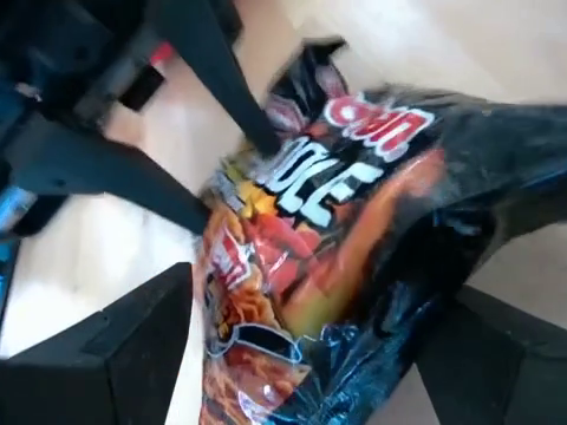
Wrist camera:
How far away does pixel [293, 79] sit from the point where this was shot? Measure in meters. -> 0.13 m.
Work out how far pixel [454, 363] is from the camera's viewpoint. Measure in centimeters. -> 8 cm.
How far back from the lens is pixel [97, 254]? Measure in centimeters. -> 27 cm.
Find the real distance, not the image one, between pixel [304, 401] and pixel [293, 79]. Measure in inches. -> 4 in.
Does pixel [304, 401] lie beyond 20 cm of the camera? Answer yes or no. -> No.
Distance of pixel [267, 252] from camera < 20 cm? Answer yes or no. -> Yes.
